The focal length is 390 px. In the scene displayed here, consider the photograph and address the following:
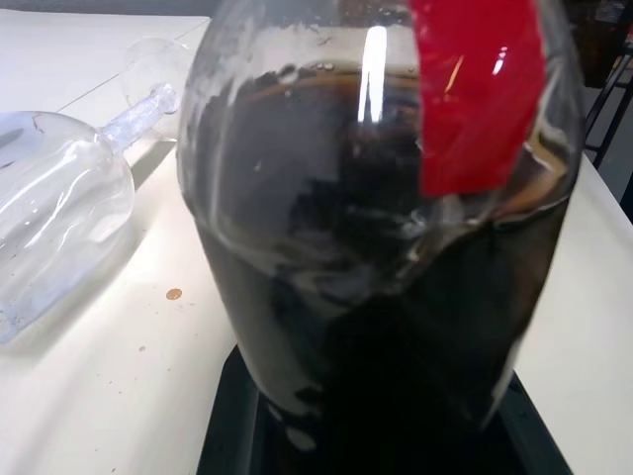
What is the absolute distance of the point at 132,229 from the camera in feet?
0.656

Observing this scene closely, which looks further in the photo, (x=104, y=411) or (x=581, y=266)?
(x=581, y=266)

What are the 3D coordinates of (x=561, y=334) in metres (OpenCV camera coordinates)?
(0.096, 0.038, 0.151)

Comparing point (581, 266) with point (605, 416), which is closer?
point (605, 416)

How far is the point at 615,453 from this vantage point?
4.65 inches

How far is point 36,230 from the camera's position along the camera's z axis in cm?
15.3

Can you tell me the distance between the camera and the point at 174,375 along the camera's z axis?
139 millimetres

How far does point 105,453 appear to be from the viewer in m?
0.118

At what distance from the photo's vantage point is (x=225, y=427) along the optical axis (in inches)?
2.37

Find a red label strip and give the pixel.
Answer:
[480,89]

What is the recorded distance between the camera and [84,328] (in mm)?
154

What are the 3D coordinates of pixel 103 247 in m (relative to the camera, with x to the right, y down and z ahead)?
(-0.093, 0.004, 0.169)

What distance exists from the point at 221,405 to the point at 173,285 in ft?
0.373

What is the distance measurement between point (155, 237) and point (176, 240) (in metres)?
0.011

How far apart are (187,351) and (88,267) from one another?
5.9 cm

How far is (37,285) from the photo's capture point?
0.147m

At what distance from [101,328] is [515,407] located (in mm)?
148
